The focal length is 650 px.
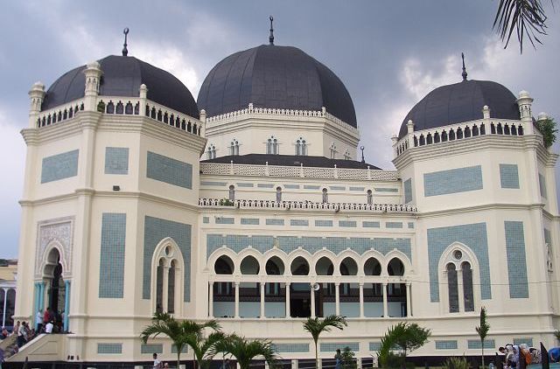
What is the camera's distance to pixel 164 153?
2864cm

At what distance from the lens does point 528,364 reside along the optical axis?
2228 cm

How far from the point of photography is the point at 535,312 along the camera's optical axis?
94.0ft

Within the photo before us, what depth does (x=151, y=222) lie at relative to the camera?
27438 mm

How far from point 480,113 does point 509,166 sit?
2864mm

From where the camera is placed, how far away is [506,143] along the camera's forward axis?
30.5 m

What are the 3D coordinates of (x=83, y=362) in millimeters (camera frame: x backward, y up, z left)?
(-24875, -6778, 7477)

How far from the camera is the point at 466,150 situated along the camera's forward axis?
3067 cm

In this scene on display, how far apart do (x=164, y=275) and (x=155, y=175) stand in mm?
4267

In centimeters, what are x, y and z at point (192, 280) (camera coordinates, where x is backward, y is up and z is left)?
(-2886, -423, 384)

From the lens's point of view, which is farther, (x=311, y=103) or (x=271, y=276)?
(x=311, y=103)

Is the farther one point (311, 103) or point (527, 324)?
point (311, 103)

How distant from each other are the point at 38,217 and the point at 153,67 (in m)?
8.39

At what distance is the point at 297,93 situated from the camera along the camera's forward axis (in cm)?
3784

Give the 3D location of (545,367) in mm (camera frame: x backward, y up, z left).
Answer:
(-14031, -3936, -5702)

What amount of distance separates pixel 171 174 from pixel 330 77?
15.1m

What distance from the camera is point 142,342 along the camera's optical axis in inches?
1015

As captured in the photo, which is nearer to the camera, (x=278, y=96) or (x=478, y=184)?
(x=478, y=184)

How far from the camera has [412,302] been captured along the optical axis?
30.5m

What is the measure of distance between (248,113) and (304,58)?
5.63 meters

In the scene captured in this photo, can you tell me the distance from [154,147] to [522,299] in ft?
57.1
